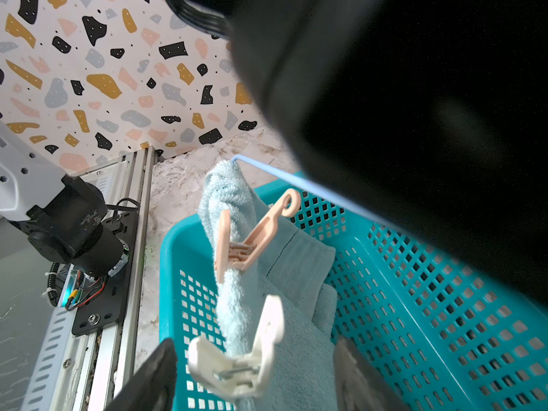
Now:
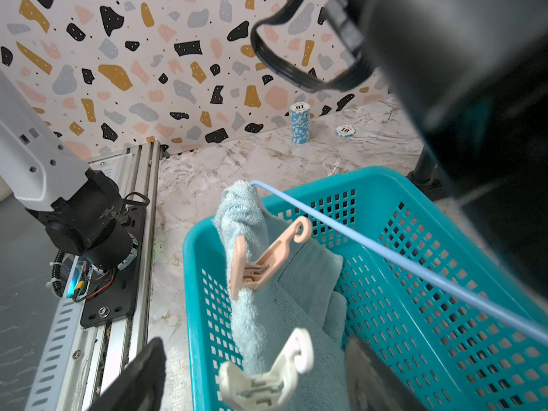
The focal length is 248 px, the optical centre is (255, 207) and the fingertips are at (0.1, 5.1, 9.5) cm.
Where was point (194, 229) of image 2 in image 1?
[176, 226]
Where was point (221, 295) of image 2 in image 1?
[204, 297]
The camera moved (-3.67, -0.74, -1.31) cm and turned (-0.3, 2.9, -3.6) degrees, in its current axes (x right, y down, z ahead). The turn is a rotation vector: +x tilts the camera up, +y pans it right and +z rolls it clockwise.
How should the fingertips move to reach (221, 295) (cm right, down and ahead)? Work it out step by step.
Match in image 1: (204, 297)
Lens distortion: small
Corrected for the turn = (204, 297) rotated by (0.3, -2.9, 3.6) degrees = (185, 293)
Disparity in x = 185 - 221 = -36 px
Pixels from centre = 185 - 255 = -70 px
Depth = (focal length · move right - pixels from centre · move ahead) / disparity = (248 · (-3.67) - (-70) · (-1.31)) / (-36) = (-910.16 - 91.7) / (-36) = -1001.86 / (-36) = 27.8 cm
Right of the camera ≈ -3.8 cm
Down from the camera ≈ 9.2 cm
Offset = (right, down, depth) - fingertips = (-3.8, 9.2, 27.8) - (0.1, 5.1, 9.5) = (-3.9, 4.1, 18.3) cm
If I closed now, would that point be between the fingertips? no
